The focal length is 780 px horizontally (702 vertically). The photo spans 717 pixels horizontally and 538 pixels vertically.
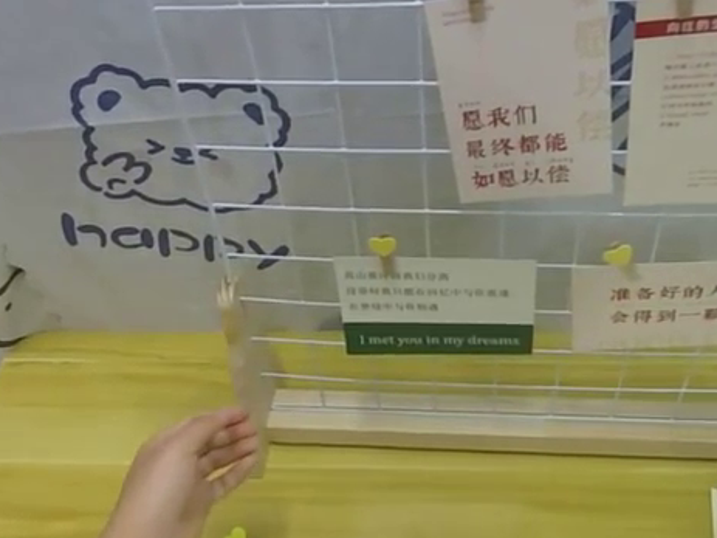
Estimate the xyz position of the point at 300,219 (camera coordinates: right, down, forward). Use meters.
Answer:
(-0.051, -0.049, 0.698)

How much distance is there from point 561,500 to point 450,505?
90mm

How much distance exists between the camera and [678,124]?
44.0cm

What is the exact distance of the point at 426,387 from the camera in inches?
26.41

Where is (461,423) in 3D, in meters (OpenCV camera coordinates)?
(0.090, 0.148, 0.672)

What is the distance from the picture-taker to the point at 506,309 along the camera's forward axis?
560 millimetres

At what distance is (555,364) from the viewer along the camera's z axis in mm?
619

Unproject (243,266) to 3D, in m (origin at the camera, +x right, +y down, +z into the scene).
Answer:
(-0.109, -0.002, 0.745)

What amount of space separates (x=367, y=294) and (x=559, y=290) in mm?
138

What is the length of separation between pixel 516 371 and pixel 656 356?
109 millimetres

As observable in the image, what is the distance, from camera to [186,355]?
828mm

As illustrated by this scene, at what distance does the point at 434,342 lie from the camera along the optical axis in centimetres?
59.6

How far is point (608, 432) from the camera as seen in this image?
0.653 meters

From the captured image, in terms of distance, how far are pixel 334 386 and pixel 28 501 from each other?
0.280 meters

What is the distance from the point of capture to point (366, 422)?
68.1cm

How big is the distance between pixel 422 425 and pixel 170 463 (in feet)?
0.913

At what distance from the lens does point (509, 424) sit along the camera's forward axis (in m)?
0.666
